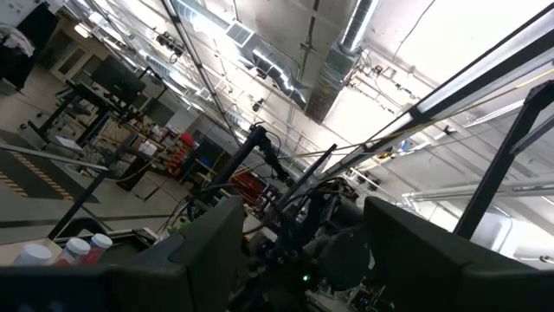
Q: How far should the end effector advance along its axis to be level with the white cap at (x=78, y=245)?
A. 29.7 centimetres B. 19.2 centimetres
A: B. 19.2 centimetres
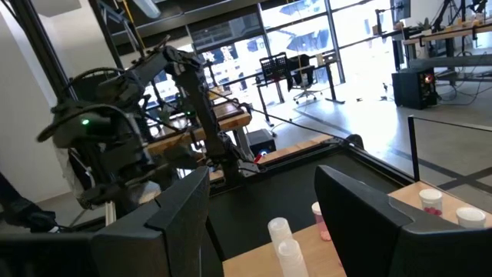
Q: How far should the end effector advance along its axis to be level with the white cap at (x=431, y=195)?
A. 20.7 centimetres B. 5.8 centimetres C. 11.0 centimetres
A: A. 20.7 centimetres
